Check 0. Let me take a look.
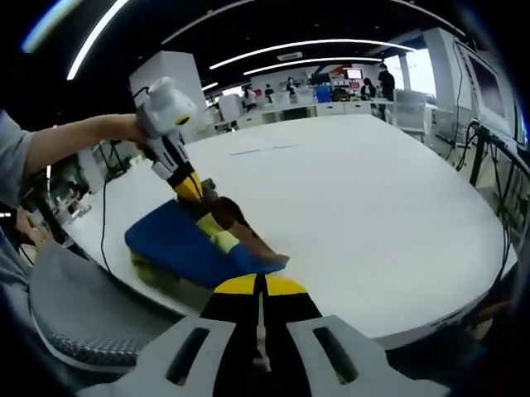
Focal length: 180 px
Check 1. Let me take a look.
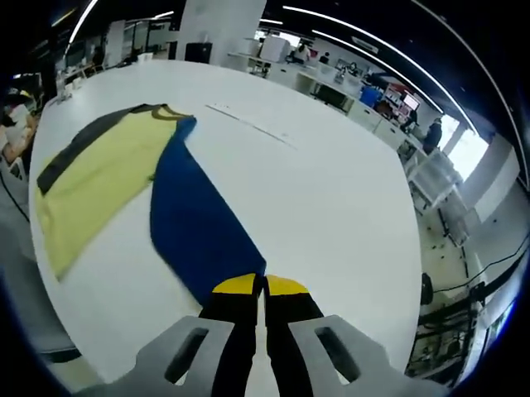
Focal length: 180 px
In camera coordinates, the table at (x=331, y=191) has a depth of 33.5cm.
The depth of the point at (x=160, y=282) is 16.0cm.
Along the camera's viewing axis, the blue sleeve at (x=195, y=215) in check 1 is 21.5cm out.
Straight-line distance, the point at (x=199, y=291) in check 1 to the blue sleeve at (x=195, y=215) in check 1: 9.7cm.
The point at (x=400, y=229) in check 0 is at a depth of 18.4cm.
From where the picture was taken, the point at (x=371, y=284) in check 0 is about 14.3cm away.
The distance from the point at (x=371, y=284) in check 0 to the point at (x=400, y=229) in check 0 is 9.8cm.
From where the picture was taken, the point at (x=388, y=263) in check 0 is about 15.4cm away.
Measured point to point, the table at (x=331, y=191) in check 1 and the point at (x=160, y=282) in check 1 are 32.9cm apart.
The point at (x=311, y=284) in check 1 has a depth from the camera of 20.4cm.
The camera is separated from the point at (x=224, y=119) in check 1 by 41.5cm.
